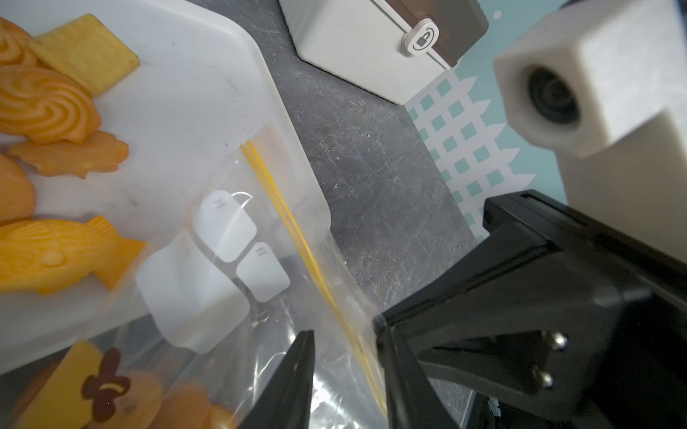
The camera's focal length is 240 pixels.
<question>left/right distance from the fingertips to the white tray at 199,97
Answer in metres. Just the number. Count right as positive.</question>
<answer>-0.14</answer>
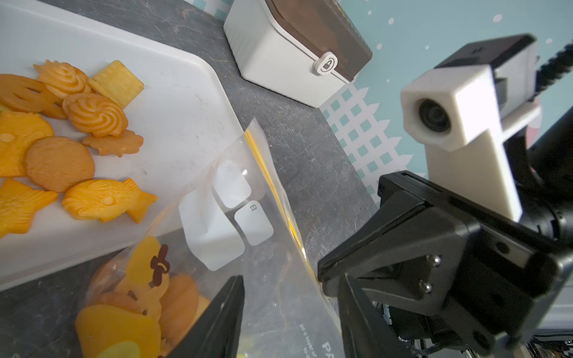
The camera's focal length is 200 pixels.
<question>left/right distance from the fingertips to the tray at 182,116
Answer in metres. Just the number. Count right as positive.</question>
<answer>-0.15</answer>
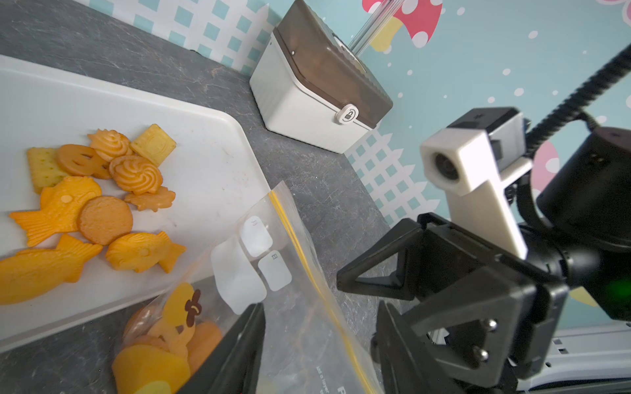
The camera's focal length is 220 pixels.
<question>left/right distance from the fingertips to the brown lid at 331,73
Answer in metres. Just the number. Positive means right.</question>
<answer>+0.03</answer>
